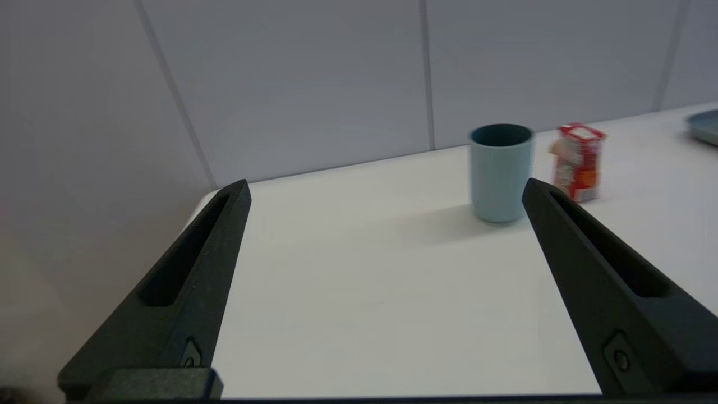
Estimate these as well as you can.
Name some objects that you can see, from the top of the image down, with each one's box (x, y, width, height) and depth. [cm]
1. red snack box: [551, 123, 55, 79], 42.3 cm
2. light blue cup: [469, 124, 64, 99], 38.9 cm

